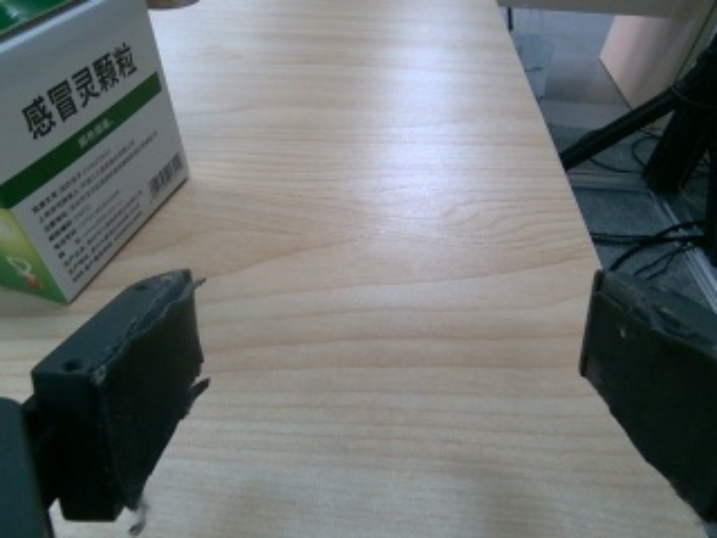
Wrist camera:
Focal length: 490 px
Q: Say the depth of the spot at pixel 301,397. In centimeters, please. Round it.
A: Roughly 13 cm.
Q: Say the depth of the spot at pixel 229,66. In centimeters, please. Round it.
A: Roughly 28 cm.
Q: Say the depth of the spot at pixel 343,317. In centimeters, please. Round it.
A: Roughly 15 cm.
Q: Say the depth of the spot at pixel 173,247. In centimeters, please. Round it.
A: Roughly 17 cm.
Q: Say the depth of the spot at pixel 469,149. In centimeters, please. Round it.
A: Roughly 22 cm.
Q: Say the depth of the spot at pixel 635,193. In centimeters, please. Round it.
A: Roughly 117 cm.
